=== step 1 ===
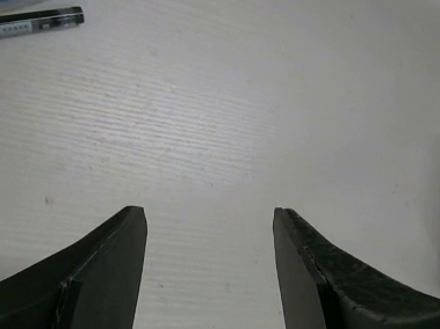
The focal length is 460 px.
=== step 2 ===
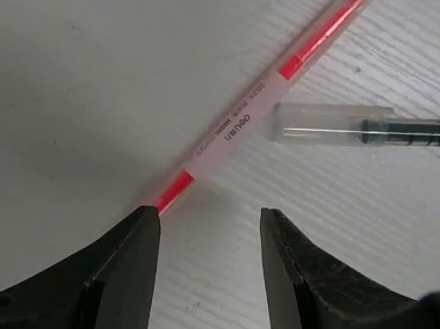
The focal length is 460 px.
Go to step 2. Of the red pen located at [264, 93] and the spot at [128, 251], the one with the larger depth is the red pen located at [264, 93].
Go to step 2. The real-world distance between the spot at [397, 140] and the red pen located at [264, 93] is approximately 54 mm.
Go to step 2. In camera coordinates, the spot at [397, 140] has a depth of 171 mm.
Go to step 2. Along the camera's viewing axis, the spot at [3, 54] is 158 mm out.
